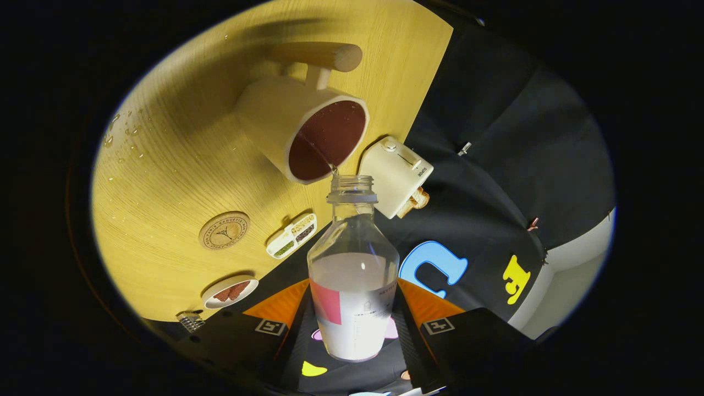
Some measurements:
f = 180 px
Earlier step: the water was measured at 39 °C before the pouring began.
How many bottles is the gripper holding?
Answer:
The gripper is holding one bottle.
Which sits closer to the camera, the coaster at 225,230 or the bottle at 352,275, in this frame?
Answer:
The bottle is nearer the lens.
If I drew a straight line from the bottle at 352,275 to the cup at 307,132, how long would it be?
Answer:
Close to 5.3 inches.
Kindly provide the distance between the spot at 311,73 and the coaster at 225,230.
Answer:
Close to 10.0 inches.
Tell me the distance from the viewpoint to the spot at 373,258.
Answer:
It's about 3.9 inches away.
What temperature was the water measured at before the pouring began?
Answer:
39 °C
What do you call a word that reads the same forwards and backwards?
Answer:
A palindrome
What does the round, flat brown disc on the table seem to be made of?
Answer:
It seems to be made of wood.
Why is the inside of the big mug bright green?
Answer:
It isn't green; it's reddish brown.
